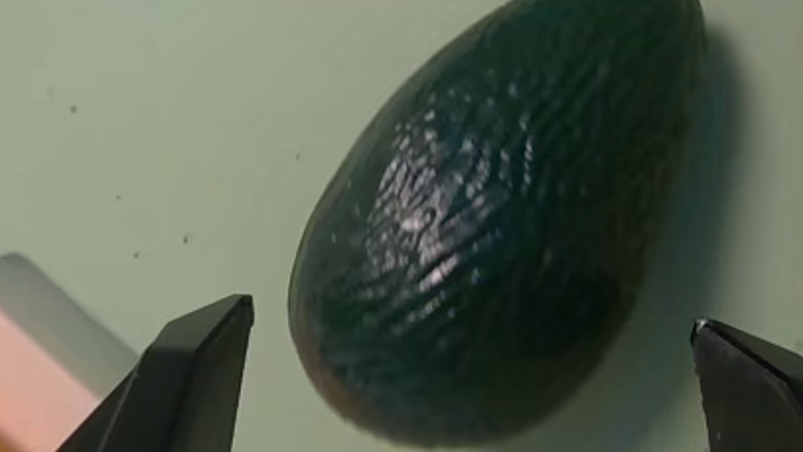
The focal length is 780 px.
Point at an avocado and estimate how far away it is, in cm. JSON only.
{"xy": [480, 231], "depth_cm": 11.8}
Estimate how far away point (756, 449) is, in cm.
10.2
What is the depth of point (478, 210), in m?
0.117
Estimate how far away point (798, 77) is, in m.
0.138
